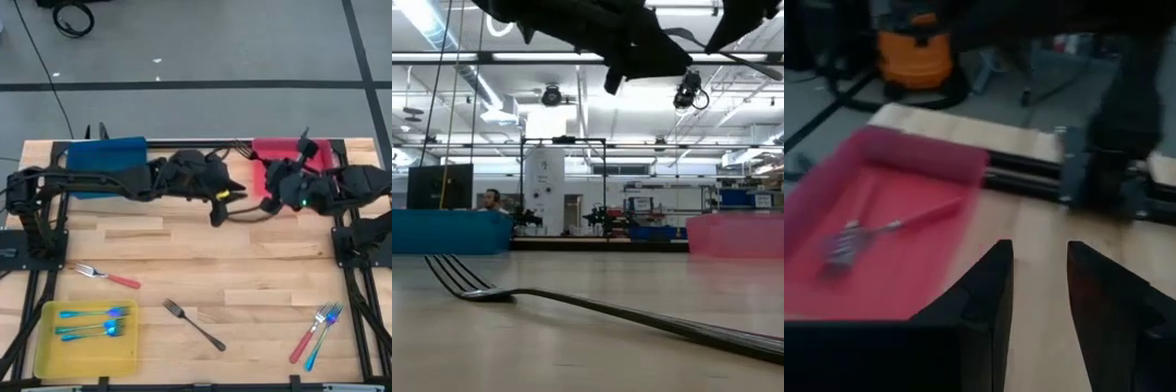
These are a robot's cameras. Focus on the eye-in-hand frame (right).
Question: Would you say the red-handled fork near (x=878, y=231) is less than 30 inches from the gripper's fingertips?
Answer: Yes

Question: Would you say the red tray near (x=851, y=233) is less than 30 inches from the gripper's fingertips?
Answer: Yes

